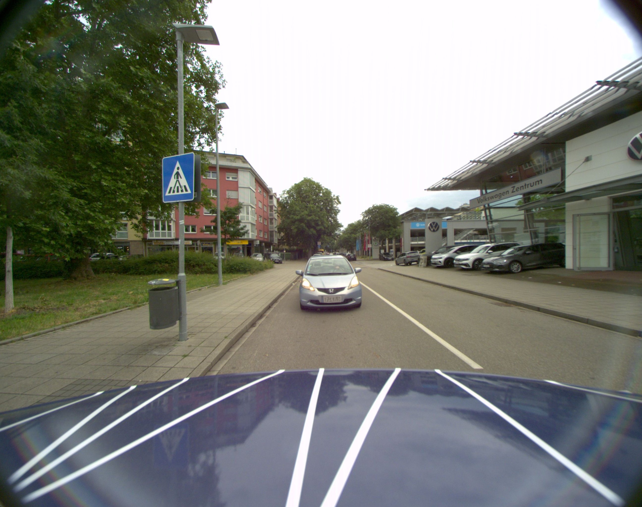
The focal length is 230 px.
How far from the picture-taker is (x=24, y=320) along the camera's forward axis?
5.04 meters

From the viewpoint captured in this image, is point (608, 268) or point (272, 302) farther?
point (608, 268)

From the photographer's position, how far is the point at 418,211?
4612cm

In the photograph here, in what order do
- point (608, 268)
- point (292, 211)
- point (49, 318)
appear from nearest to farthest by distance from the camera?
point (49, 318) < point (608, 268) < point (292, 211)

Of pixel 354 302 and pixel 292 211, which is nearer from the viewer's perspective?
pixel 354 302

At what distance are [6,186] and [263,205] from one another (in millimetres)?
43673

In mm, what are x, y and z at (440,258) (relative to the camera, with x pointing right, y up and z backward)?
(9274, -209, -17690)

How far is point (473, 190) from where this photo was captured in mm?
21882

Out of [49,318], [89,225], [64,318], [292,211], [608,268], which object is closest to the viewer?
[49,318]

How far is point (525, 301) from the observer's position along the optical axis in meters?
6.92

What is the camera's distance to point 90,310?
6389 millimetres

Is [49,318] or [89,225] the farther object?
[89,225]

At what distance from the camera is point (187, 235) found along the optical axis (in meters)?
34.3

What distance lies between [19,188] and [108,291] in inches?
246

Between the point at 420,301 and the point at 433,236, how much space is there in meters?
18.0

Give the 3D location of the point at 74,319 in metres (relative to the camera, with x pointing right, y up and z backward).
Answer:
(-5.60, -1.43, -5.09)

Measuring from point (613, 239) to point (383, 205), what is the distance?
35264 millimetres

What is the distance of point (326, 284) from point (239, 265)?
11.8 meters

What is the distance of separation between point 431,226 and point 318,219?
21378 millimetres

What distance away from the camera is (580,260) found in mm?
10362

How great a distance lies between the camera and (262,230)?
4539cm

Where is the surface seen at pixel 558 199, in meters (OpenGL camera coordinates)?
(10.10, 2.41, -9.63)

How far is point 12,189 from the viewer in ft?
14.7
